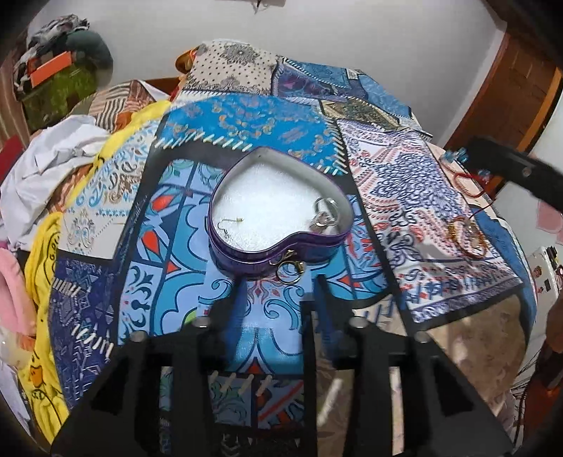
I'd like to know the distance between the heart-shaped tin at x=274, y=246 and the patchwork bedspread at x=246, y=140. Use inches. Leave out the unit. Answer: 5
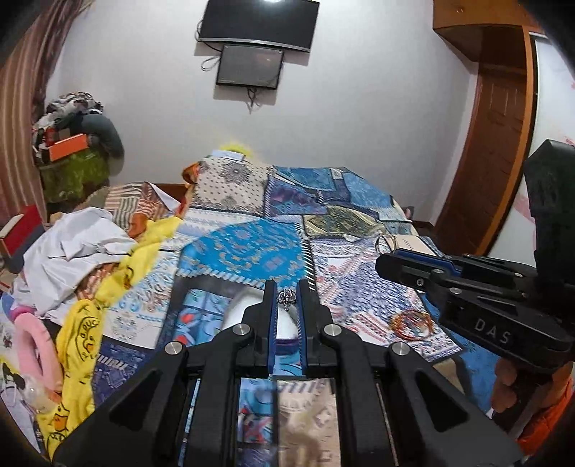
I'd like to know the distance between the patchwork blue bedspread at x=243, y=251 and the point at x=253, y=84. Use inches. Leave out the unit. Answer: 48
